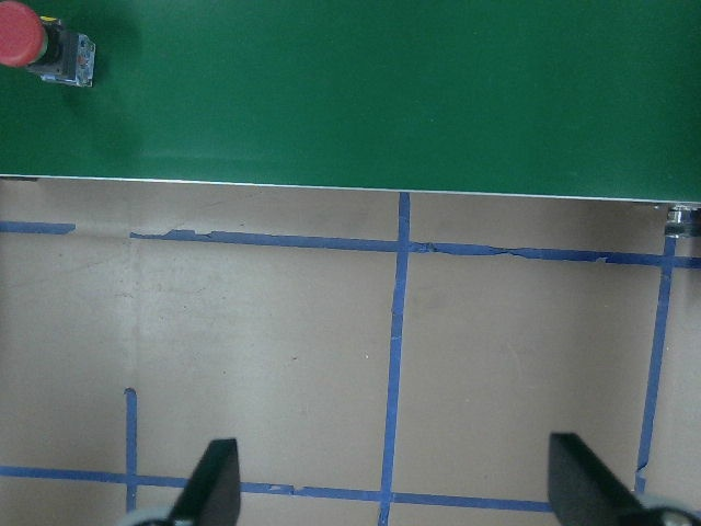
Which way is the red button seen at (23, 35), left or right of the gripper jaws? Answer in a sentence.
To center on the red button seen at (23, 35), the arm must translate left.

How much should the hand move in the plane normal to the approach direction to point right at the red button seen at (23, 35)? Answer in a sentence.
The in-plane displacement from the gripper axis to the red button seen at (23, 35) amounts to 214 millimetres left and 179 millimetres up.

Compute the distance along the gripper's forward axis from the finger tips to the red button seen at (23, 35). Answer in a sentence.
The forward offset of the red button seen at (23, 35) from the gripper's fingertips along the approach axis is 169 millimetres.

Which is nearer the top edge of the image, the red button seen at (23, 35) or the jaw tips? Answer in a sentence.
The red button seen at (23, 35) is closer to the top edge than the jaw tips.

